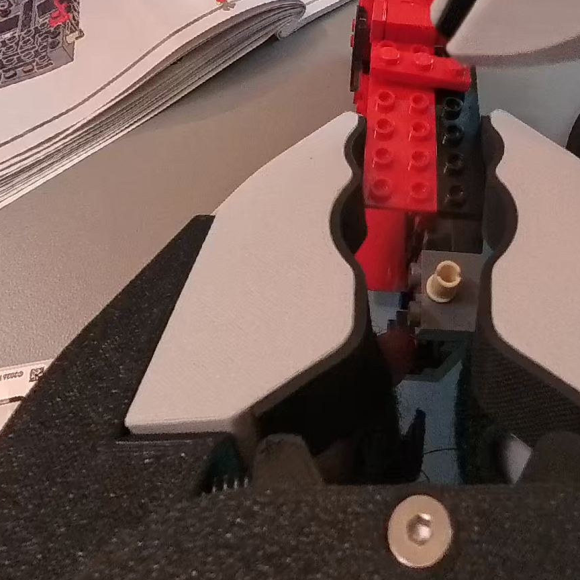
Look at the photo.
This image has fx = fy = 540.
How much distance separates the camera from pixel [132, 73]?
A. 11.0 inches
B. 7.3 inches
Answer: B. 7.3 inches
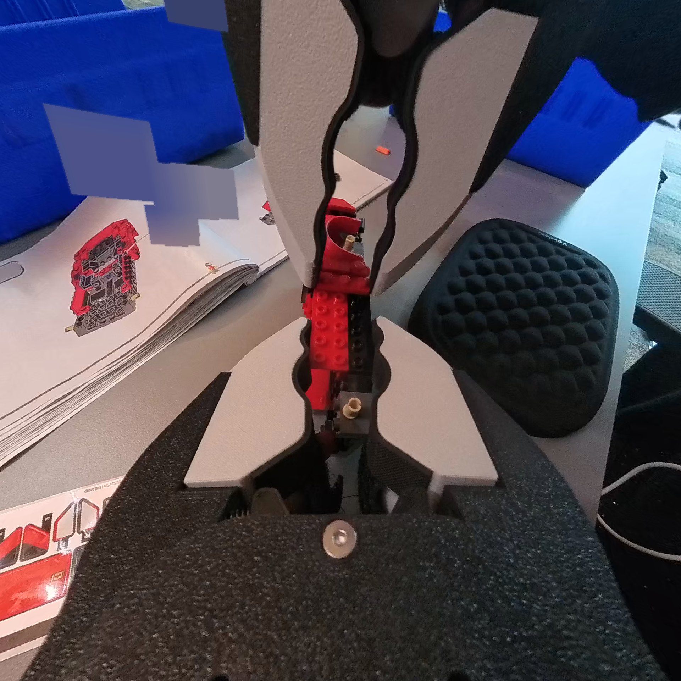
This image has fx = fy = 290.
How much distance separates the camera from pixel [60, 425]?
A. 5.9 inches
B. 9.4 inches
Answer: A. 5.9 inches
